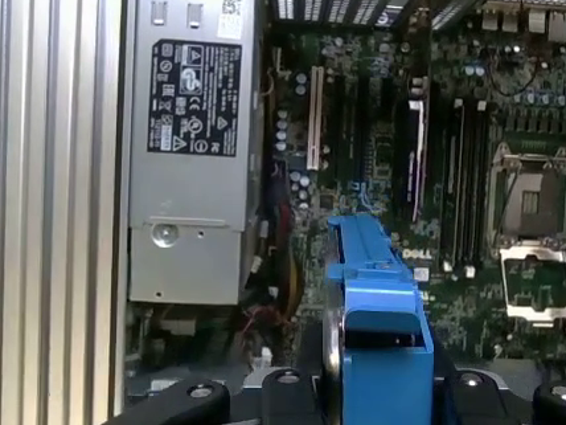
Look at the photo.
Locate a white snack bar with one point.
Not in the image.
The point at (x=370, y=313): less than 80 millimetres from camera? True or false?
False.
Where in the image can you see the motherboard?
(x=500, y=130)
